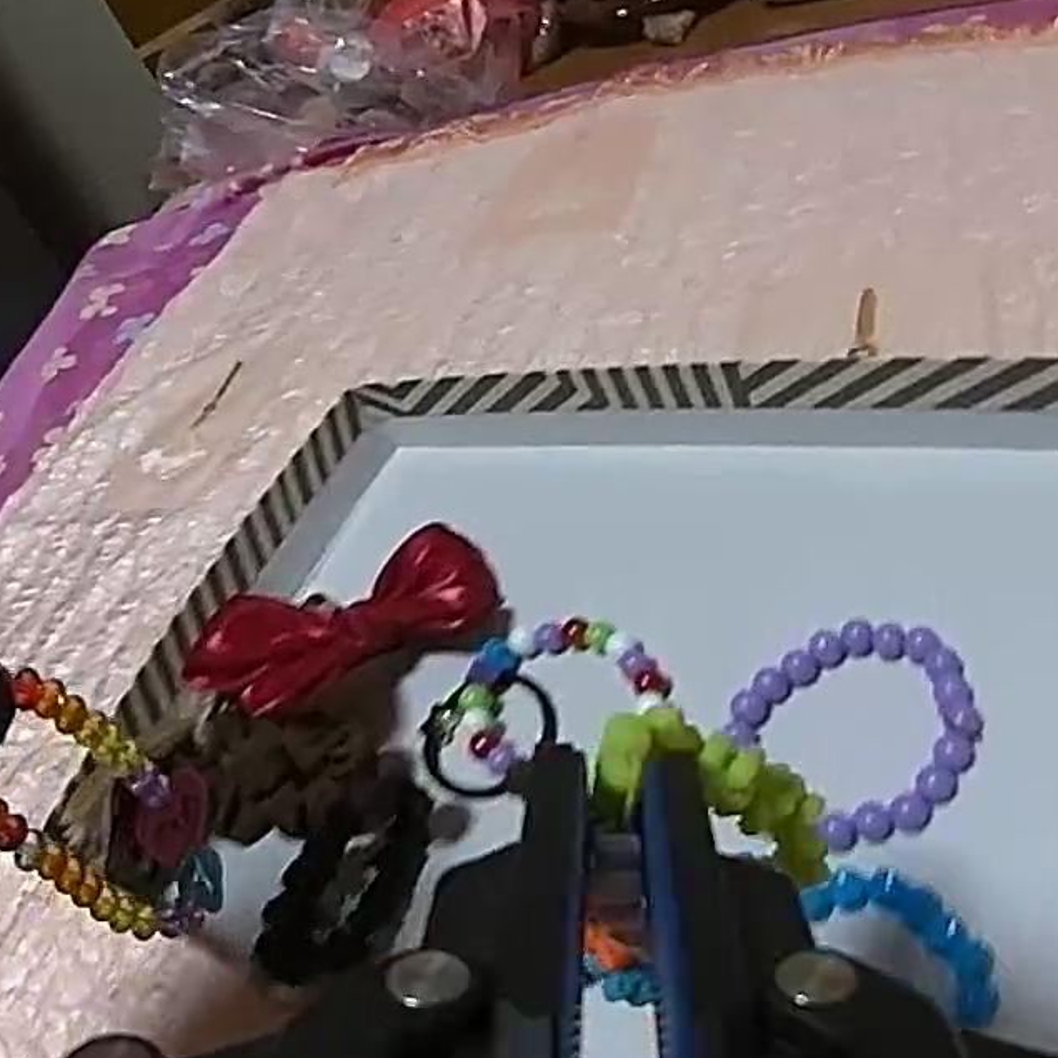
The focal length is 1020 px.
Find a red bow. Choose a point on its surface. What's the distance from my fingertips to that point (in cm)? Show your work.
Where the fingertips would meet: at (604, 795), depth ≈ 12.9 cm
Red bow: at (267, 650), depth ≈ 32.3 cm
Ahead = object depth - fingertip depth = 32.3 - 12.9 = 19.4 cm
Right of the fingertips ≈ -10.9 cm
Down from the fingertips ≈ 0.8 cm
Distance = √(ahead² + right² + down²) = √(19.4² + (-10.9)² + 0.8²) = 22.3 cm
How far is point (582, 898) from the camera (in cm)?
9.2
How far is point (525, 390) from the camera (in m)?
0.377
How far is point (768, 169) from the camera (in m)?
0.493
